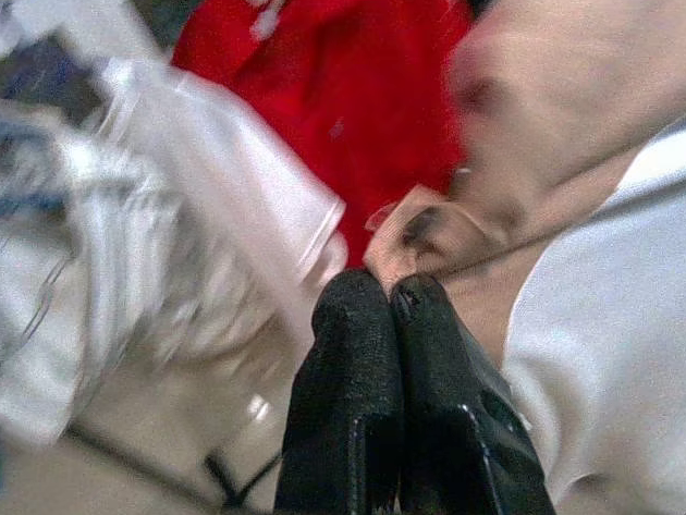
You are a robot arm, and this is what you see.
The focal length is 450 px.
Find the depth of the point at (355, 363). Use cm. It's about 6.3 centimetres away.
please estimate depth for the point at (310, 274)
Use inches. Roughly 17.9 inches from the viewpoint.
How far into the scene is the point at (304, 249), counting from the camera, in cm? It's 43.5 centimetres away.
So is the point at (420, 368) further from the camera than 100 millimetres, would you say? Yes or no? no
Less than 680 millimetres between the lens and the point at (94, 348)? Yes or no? yes
